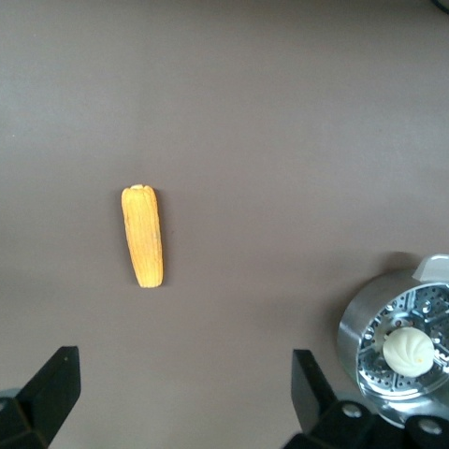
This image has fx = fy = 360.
Estimate the actual length of the corn at pixel (138, 198). Give it in centimetres. Number only.
15.5

width of the corn at pixel (138, 198), in centimetres? Number only.
4.8

